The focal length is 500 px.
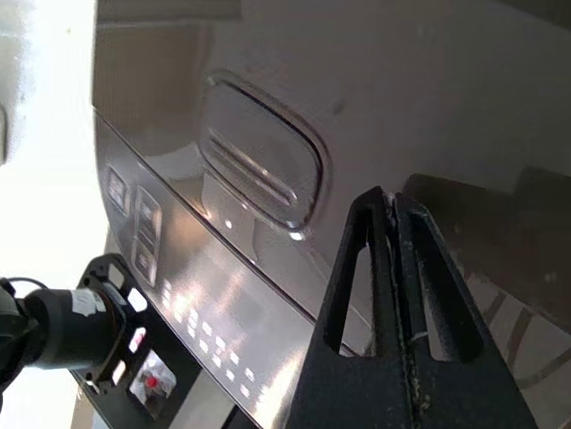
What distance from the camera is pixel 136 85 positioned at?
218 mm

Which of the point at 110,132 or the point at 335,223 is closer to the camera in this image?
the point at 335,223

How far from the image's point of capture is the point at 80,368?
56.2cm

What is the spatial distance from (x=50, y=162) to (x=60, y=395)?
1.095 ft

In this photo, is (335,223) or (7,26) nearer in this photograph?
(335,223)

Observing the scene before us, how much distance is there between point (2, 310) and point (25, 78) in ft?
1.47

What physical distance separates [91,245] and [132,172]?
1.636 feet

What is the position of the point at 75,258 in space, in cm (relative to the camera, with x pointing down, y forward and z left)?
(6.0, 72.1, 28.4)

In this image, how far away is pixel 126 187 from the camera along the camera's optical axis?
0.24 m

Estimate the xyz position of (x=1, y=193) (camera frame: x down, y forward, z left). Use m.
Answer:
(-0.034, 0.867, 0.456)

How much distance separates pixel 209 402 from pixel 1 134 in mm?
593

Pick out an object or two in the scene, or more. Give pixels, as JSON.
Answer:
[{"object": "oval latch button", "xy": [261, 160]}]

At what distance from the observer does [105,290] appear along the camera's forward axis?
0.59 meters

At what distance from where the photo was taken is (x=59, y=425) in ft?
2.48

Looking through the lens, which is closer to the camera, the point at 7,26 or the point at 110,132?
the point at 110,132

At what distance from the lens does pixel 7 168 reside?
849 millimetres

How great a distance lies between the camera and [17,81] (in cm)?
80.7

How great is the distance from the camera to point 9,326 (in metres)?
0.47
